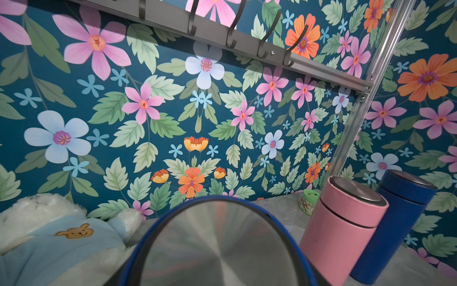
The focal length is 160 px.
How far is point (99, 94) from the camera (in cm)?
28.5
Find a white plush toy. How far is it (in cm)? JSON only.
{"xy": [59, 247], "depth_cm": 19.5}
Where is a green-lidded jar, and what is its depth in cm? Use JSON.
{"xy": [308, 201], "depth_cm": 50.9}
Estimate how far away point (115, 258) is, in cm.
22.0
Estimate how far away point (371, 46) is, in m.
0.516
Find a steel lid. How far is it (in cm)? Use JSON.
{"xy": [353, 188], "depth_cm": 20.0}
